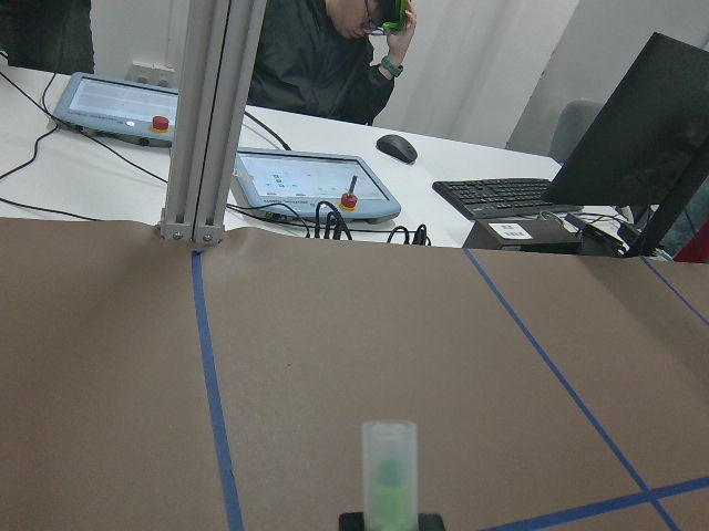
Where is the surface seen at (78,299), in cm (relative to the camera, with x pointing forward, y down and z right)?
(47.4, 2.9, -25.5)

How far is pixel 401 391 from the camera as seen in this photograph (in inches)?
19.96

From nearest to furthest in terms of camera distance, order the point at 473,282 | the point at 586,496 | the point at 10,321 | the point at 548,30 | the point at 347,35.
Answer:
the point at 10,321 < the point at 586,496 < the point at 473,282 < the point at 347,35 < the point at 548,30

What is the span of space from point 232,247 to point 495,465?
366 millimetres

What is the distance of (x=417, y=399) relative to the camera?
0.505m

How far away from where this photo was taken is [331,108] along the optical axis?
1.611m

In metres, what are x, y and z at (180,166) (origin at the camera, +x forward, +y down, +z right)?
(0.525, -0.104, -0.178)

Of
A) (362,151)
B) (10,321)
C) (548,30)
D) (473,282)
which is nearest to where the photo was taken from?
(10,321)

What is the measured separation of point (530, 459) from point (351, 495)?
0.621 ft

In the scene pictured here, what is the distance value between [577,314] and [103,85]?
3.173ft

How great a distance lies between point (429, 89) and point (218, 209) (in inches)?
92.73

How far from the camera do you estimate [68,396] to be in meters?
0.396

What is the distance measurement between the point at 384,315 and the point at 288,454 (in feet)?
0.725

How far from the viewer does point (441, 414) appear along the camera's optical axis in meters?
0.500

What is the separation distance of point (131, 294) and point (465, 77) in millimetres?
2347

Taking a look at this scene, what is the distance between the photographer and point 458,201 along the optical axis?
3.714 feet

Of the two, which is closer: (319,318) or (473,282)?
(319,318)

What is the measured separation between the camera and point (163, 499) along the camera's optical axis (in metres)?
0.357

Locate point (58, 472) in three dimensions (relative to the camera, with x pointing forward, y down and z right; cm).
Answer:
(34.9, 14.0, -20.2)

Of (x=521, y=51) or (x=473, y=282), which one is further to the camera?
(x=521, y=51)

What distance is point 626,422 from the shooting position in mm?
574

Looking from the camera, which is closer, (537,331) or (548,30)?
(537,331)

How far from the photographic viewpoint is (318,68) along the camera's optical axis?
5.105 feet
